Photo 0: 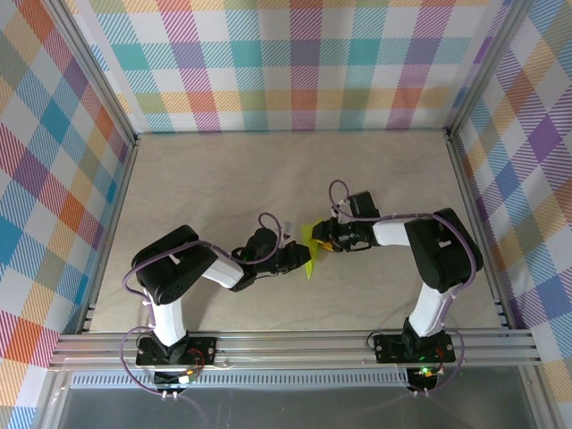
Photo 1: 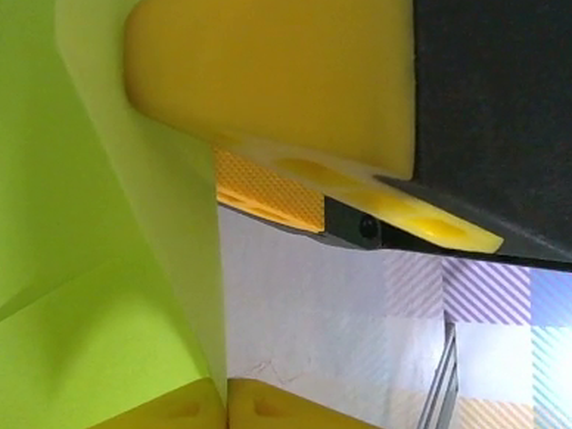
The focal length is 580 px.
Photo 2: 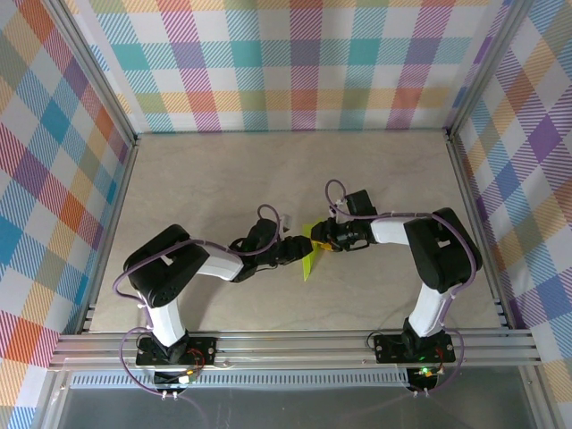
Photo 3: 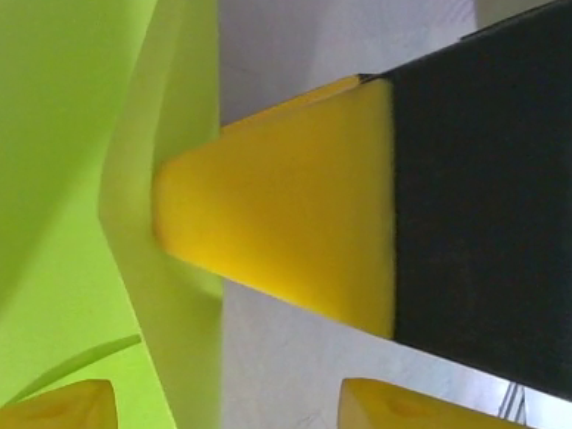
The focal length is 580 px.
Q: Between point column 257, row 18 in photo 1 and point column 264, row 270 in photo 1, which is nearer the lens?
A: Point column 257, row 18 in photo 1.
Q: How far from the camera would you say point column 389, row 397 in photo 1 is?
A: 37.2 cm.
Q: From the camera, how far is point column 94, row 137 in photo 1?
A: 7.5 cm.
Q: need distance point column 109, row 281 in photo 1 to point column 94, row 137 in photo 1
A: 2.1 cm.
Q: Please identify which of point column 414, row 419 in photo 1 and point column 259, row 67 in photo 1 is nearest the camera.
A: Point column 259, row 67 in photo 1.
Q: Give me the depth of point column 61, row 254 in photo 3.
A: 11.1 cm.
